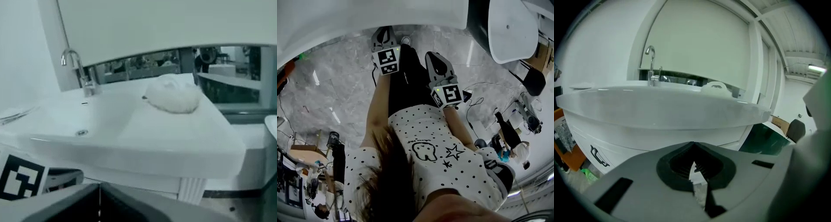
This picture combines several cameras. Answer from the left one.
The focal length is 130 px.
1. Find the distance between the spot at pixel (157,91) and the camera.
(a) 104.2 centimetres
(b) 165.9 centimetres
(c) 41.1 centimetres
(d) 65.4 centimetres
c
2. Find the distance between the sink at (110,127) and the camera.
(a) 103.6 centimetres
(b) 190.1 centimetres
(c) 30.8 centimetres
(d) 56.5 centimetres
c
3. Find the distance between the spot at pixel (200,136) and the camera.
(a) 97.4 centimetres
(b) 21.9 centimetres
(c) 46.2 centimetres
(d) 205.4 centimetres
b
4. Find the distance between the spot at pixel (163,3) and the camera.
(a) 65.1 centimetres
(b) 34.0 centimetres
a
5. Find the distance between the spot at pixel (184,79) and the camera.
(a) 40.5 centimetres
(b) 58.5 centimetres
b
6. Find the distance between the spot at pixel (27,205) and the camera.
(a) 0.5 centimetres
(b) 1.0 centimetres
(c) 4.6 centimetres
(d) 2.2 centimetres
c
